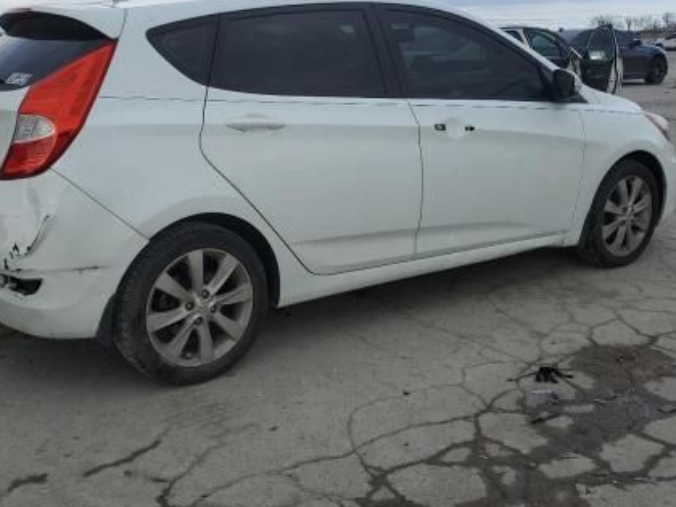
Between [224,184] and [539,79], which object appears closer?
[224,184]

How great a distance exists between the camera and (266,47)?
403 centimetres

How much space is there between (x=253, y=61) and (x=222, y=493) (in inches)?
75.6

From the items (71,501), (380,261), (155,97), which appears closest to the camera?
(71,501)

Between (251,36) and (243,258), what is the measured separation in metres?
1.03

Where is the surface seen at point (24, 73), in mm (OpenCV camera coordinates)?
(-1336, -768, 3648)

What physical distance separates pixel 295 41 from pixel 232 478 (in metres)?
2.06

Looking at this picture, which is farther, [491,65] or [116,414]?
[491,65]

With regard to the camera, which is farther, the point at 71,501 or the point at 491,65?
the point at 491,65

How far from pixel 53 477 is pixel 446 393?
167 cm

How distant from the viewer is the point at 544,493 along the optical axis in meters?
3.11

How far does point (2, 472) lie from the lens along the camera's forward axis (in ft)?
10.6

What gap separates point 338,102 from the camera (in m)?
4.17

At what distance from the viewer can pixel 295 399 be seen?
3.84 m

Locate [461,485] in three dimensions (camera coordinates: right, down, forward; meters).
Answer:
(0.43, 0.80, 3.16)

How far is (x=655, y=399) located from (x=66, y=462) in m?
2.41

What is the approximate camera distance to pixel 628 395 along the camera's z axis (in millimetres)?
3878

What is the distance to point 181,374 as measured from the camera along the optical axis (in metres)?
3.88

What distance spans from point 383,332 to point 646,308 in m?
1.50

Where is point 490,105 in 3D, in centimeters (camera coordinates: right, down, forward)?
(82, -80, 478)

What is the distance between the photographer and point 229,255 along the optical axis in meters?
3.87

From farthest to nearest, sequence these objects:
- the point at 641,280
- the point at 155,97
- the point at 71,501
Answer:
the point at 641,280 → the point at 155,97 → the point at 71,501

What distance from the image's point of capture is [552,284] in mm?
5385
